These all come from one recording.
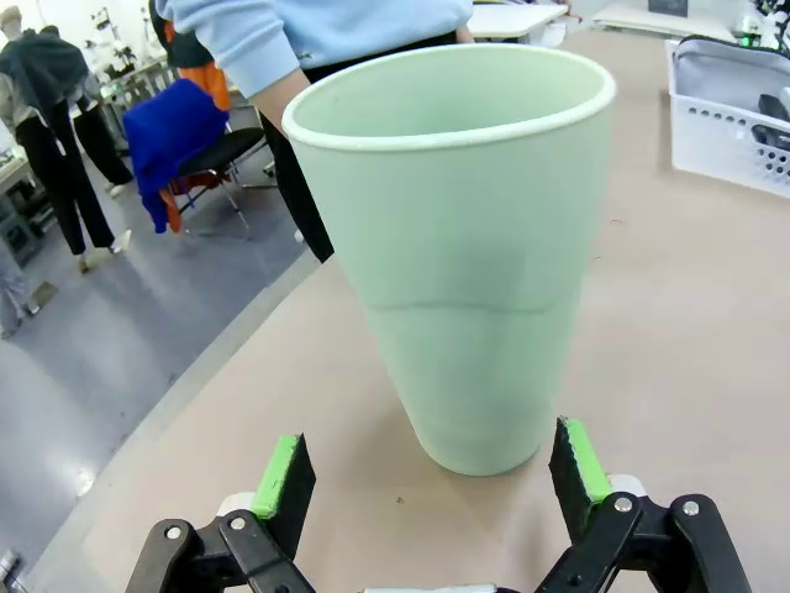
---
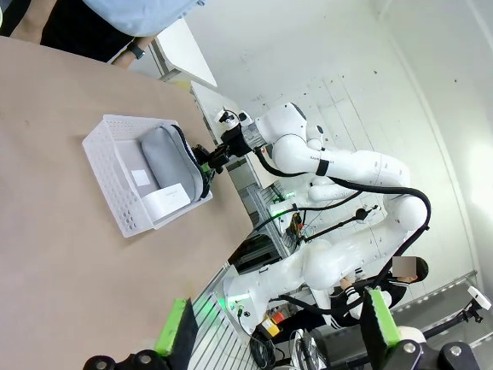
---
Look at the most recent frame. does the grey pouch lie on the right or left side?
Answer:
left
